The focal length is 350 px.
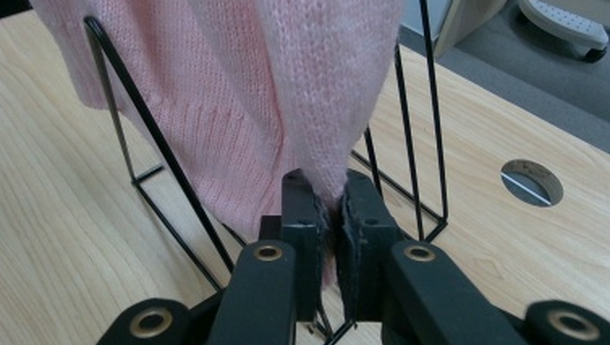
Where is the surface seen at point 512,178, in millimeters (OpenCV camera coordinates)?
(180, 6, 310)

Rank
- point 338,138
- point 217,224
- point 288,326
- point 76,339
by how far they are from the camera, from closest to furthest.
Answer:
point 288,326 < point 338,138 < point 76,339 < point 217,224

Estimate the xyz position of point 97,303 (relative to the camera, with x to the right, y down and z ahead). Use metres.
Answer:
(-0.134, 0.085, 0.220)

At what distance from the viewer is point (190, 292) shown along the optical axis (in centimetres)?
22.9

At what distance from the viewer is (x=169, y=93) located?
0.411 ft

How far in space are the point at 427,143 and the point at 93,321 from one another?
0.293 m

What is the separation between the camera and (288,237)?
7.8 cm

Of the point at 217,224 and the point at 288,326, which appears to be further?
the point at 217,224

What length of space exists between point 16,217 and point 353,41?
0.967 ft

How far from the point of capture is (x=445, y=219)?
26.7 centimetres

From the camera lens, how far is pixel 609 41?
5.011 ft

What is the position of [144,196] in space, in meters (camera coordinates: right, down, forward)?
(-0.125, 0.019, 0.269)

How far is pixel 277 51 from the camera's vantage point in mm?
73

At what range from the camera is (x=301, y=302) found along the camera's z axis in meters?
0.078

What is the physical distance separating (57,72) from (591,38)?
175.9 centimetres

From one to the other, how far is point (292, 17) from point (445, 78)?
358 millimetres

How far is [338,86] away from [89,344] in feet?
0.736

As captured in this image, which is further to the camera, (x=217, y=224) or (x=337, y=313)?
(x=217, y=224)

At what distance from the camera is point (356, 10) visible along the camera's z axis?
0.237 ft

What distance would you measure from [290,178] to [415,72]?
1.086 feet

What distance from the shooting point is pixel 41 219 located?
25.4 centimetres

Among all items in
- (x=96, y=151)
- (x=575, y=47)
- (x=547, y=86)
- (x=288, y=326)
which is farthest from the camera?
(x=575, y=47)
